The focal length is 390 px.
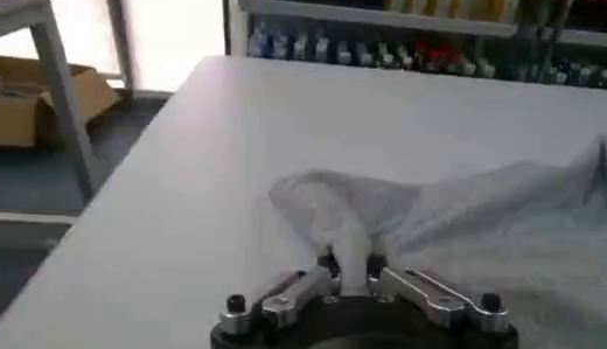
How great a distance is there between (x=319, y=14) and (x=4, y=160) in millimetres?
1383

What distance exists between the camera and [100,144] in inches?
69.37

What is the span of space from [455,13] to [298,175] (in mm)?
1157

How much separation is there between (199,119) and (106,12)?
1.814 m

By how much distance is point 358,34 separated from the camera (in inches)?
56.49

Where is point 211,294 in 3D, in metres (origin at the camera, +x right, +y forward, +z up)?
(-0.049, 0.213, -0.065)

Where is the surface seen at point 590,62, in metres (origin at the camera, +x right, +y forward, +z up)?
(1.076, 1.360, 0.420)

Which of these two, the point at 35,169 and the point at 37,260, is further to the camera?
the point at 35,169

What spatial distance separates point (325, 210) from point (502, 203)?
0.121 metres

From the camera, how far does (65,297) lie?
0.207 metres

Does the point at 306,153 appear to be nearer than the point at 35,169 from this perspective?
Yes

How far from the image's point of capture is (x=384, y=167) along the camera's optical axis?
0.328 m

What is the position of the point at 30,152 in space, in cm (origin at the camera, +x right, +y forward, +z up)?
(-112.9, 166.3, 9.3)

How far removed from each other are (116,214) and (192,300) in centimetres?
9.2

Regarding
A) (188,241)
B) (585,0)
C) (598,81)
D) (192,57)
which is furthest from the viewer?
(192,57)

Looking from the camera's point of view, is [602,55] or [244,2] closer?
[244,2]

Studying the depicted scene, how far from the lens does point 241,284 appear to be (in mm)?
220

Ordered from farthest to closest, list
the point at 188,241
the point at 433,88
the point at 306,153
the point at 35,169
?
the point at 35,169
the point at 433,88
the point at 306,153
the point at 188,241

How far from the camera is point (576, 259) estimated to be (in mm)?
217

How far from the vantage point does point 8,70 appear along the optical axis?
189.0cm

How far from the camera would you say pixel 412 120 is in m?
0.407

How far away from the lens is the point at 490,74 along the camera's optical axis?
1.278 m

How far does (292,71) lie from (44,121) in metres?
1.577
